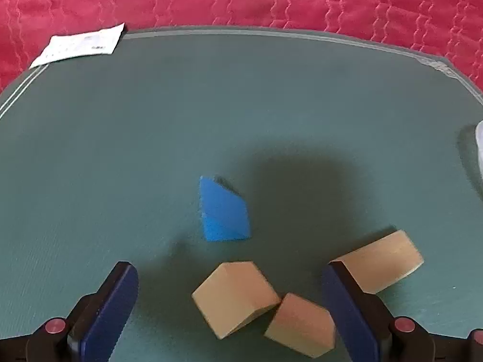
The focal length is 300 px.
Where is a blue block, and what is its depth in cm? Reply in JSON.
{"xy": [223, 211], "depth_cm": 16.6}
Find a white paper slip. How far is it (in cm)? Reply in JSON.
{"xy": [98, 42], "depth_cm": 39.0}
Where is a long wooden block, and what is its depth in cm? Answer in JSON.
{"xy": [383, 263], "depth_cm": 14.7}
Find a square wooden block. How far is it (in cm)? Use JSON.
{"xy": [236, 293], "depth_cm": 13.3}
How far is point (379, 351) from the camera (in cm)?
6.1
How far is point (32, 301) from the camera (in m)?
0.135
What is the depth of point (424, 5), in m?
0.405
